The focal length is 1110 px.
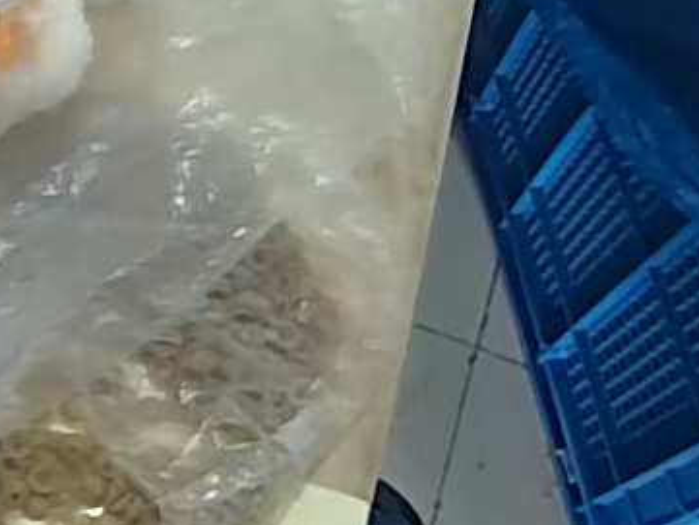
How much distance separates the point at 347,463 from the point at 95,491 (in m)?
0.081

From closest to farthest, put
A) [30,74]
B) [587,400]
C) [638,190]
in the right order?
[30,74]
[638,190]
[587,400]

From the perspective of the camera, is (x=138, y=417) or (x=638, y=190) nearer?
(x=138, y=417)

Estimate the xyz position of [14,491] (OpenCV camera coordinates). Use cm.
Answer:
(-10.0, 6.9, 32.6)

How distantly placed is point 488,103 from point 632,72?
0.331 m

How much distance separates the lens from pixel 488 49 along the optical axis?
50.46 inches

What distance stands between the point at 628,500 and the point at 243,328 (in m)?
0.771

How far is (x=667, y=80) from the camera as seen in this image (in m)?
0.916

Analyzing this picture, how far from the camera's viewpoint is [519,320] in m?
1.190

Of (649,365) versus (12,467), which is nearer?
(12,467)

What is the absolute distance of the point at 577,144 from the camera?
43.26 inches

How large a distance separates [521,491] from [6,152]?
2.871ft

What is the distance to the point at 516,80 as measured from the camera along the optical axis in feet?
4.028

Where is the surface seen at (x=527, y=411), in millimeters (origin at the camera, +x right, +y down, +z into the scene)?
(174, 148, 1166)

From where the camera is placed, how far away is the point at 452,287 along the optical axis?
121.4 cm

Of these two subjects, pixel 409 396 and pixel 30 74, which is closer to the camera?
pixel 30 74

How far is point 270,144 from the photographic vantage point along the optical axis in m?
0.341

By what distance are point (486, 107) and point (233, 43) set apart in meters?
0.890

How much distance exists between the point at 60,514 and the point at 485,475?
85.9cm

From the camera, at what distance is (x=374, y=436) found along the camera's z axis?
36.9cm

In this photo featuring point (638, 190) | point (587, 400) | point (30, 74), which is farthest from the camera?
point (587, 400)

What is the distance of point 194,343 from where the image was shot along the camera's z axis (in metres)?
0.352

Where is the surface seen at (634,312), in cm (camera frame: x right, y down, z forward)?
(24.3, 4.3, 102.4)
